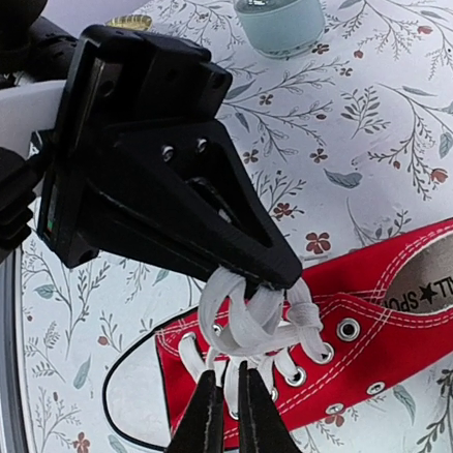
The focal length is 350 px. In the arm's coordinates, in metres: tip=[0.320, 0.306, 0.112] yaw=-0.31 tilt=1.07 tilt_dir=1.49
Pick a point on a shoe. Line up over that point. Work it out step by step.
Shoe: at (392, 298)
Spot straight below the gripper: (281, 388)
Offset right in the picture ≈ 0.056 m
Offset up in the picture ≈ 0.040 m
Picture right, in the arm's axes = (cos(yaw), sin(yaw)) = (cos(-0.31), sin(-0.31)) = (0.952, -0.305)
Picture up, in the arm's axes = (-sin(yaw), cos(yaw)) = (0.305, 0.952)
Move = offset right × picture right + offset up × picture up = 0.056 × (0.952, -0.305) + 0.040 × (0.305, 0.952) = (0.066, 0.021) m
Goal = tip + move = (0.320, 0.306) + (0.066, 0.021) = (0.386, 0.327) m
Distance to move = √(0.066² + 0.021²) = 0.069 m
Lined up to begin with (within 0.02 m)? 0.069 ≥ 0.02, so no
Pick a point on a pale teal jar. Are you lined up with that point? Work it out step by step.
Pale teal jar: at (277, 2)
Spot straight below the gripper: (281, 388)
Offset right in the picture ≈ 0.037 m
Offset up in the picture ≈ 0.284 m
Picture right, in the arm's axes = (cos(yaw), sin(yaw)) = (cos(-0.31), sin(-0.31)) = (0.952, -0.305)
Picture up, in the arm's axes = (-sin(yaw), cos(yaw)) = (0.305, 0.952)
Move = offset right × picture right + offset up × picture up = 0.037 × (0.952, -0.305) + 0.284 × (0.305, 0.952) = (0.122, 0.259) m
Goal = tip + move = (0.320, 0.306) + (0.122, 0.259) = (0.442, 0.565) m
Distance to move = √(0.122² + 0.259²) = 0.286 m
Lined up (within 0.02 m)? 0.286 ≥ 0.02, so no
